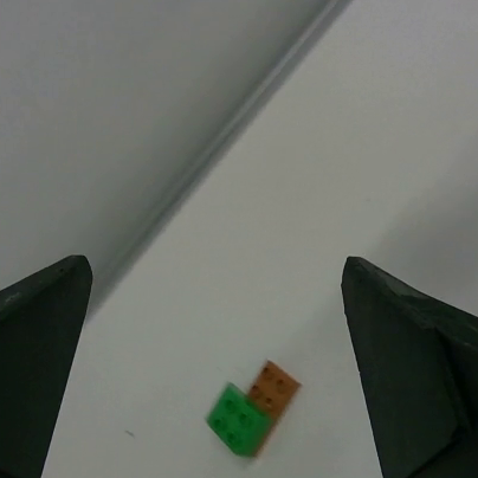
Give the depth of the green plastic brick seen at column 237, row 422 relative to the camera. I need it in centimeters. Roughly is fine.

Roughly 33 cm.

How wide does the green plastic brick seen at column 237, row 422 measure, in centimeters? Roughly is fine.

Approximately 4 cm.

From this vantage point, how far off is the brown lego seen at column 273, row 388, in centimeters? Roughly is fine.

It's roughly 35 cm from the lens.

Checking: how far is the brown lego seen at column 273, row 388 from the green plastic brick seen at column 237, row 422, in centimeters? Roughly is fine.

roughly 4 cm

